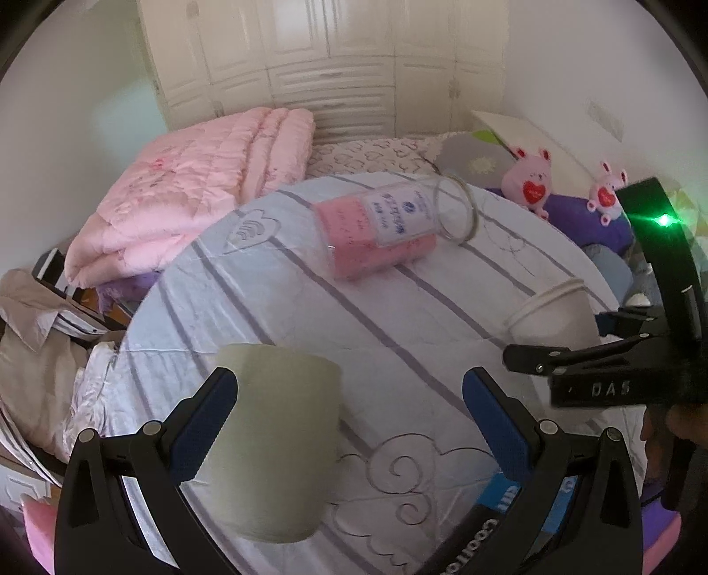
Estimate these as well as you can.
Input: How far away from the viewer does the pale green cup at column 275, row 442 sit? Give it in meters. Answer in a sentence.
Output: The pale green cup at column 275, row 442 has a depth from the camera of 0.106 m.
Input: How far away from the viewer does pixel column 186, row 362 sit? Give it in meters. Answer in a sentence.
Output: Pixel column 186, row 362 has a depth from the camera of 0.194 m.
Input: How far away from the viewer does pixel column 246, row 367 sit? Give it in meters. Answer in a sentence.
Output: Pixel column 246, row 367 has a depth from the camera of 0.121 m.
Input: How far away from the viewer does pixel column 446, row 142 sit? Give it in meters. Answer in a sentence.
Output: Pixel column 446, row 142 has a depth from the camera of 1.010 m.
